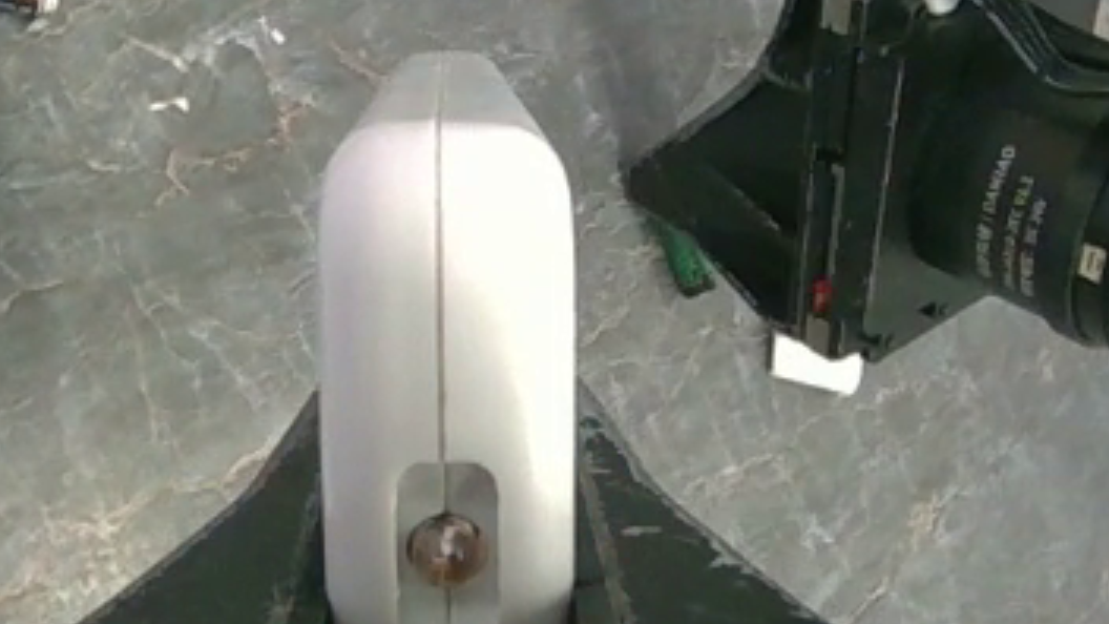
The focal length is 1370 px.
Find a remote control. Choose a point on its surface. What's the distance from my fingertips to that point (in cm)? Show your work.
Where the fingertips would meet: at (457, 411), depth ≈ 14.9 cm
Remote control: at (448, 332), depth ≈ 8.7 cm
Ahead = object depth - fingertip depth = 8.7 - 14.9 = -6.2 cm
Right of the fingertips ≈ 0.0 cm
Down from the fingertips ≈ -1.3 cm
Total distance = √(ahead² + right² + down²) = √((-6.2)² + 0.0² + (-1.3)²) = 6.3 cm
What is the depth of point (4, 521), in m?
0.28
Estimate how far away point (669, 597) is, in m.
0.09
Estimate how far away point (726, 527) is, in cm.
38.5
